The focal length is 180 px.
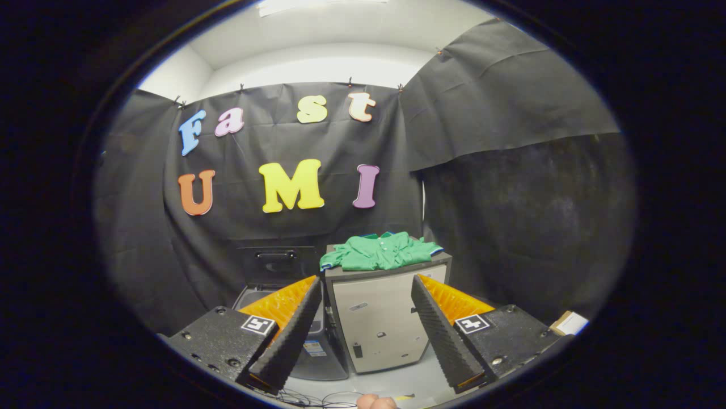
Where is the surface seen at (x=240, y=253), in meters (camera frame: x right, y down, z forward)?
(-0.551, 0.225, 0.623)

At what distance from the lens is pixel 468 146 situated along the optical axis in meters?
0.63

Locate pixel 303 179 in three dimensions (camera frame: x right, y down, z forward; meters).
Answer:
(-0.368, -0.180, 0.977)

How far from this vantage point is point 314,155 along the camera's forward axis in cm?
98.6

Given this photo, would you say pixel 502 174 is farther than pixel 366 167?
No

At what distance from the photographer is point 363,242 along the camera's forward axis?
63.2cm

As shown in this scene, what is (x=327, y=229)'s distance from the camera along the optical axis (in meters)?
1.05

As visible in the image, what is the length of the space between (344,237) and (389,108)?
103.8 cm

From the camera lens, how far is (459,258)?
0.83m

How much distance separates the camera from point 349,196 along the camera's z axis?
107.2 cm

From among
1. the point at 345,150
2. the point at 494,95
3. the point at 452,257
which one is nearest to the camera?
the point at 494,95

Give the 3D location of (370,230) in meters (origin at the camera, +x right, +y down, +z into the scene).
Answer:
(0.011, 0.162, 1.130)

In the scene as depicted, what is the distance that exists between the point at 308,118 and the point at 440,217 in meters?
1.03

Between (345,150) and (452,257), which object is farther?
(345,150)

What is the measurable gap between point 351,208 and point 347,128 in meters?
0.56

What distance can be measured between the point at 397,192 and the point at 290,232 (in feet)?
2.34

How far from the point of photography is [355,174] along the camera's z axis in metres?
1.07

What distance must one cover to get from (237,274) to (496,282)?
1468mm

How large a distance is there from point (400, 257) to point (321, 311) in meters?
0.41

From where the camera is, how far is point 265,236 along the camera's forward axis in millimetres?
947

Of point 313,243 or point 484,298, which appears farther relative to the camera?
point 313,243

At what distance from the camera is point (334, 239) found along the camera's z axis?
1.08 metres

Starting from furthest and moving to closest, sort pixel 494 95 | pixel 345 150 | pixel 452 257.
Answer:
pixel 345 150 > pixel 452 257 > pixel 494 95
